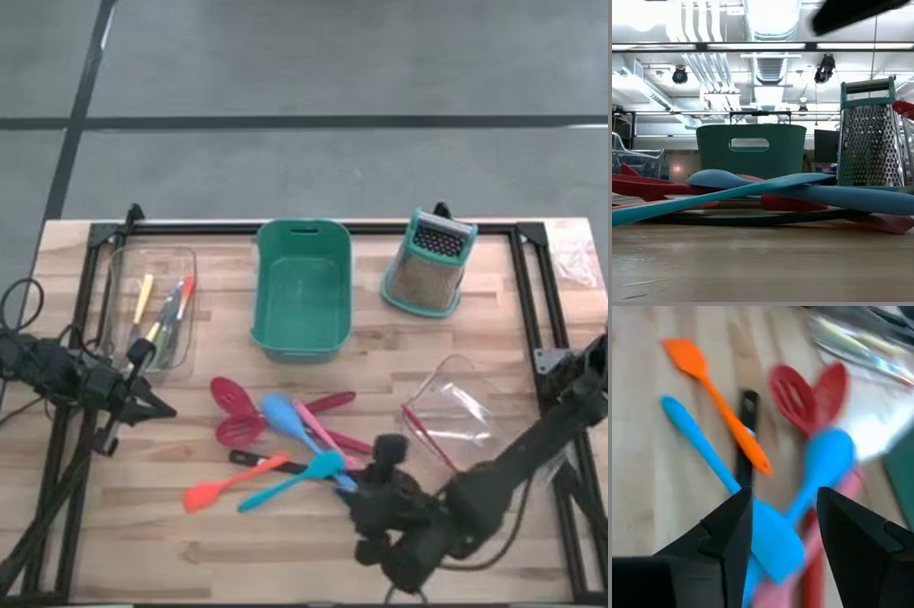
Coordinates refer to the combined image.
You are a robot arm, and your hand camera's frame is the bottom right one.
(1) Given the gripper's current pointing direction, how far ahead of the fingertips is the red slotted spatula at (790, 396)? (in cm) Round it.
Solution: 23
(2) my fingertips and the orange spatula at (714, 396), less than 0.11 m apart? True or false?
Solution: false
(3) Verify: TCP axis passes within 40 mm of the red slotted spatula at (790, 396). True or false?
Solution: true
